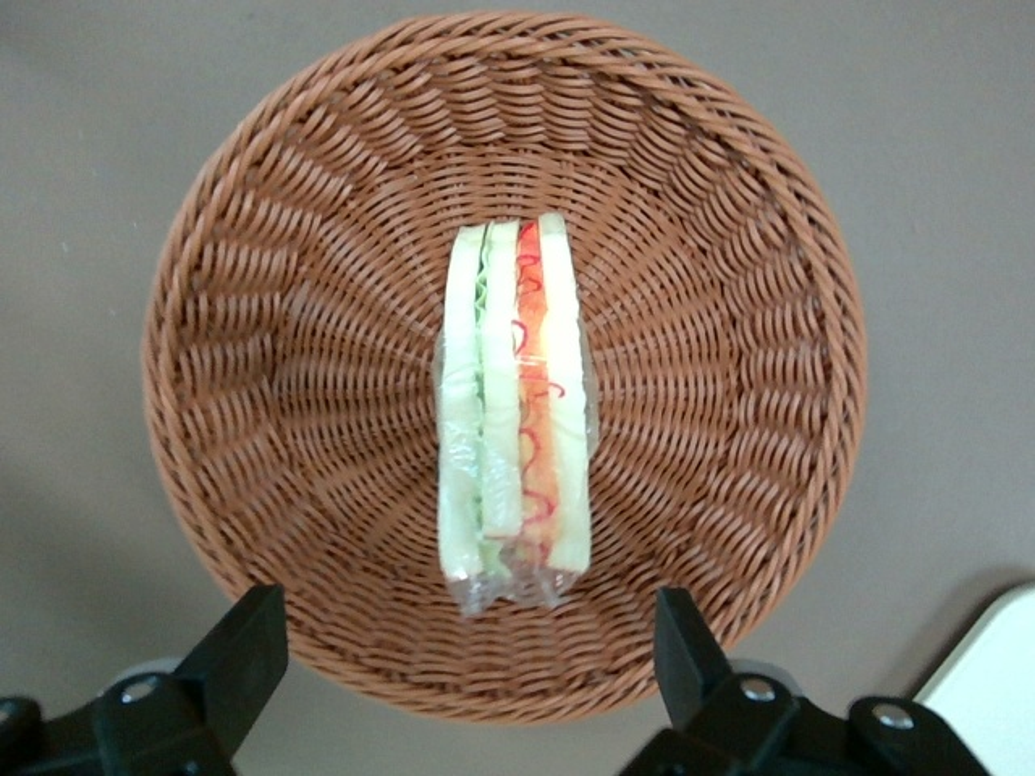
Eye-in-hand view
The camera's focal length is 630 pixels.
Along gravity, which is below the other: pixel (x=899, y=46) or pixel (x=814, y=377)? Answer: Pixel (x=899, y=46)
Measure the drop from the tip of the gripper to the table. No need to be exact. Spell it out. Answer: Fifteen centimetres
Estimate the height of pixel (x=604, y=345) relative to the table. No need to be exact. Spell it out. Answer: Two centimetres
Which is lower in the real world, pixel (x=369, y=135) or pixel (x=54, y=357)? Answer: Pixel (x=54, y=357)
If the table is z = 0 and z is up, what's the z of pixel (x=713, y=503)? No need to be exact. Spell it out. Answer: Two centimetres
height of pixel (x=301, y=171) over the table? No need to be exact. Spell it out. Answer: Four centimetres
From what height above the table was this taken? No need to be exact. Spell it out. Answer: Thirty centimetres
